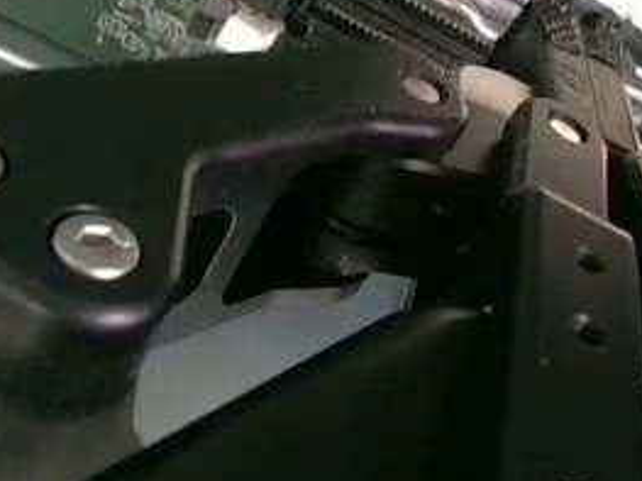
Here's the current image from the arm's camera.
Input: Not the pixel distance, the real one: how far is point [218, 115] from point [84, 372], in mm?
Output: Approximately 28 mm.
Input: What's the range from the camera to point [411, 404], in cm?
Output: Approximately 7.7 cm.
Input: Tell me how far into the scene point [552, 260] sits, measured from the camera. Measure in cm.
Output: Approximately 8.8 cm.
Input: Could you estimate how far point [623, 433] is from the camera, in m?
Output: Approximately 0.072 m.
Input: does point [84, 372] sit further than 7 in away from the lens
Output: No.
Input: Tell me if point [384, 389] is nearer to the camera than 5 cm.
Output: No.
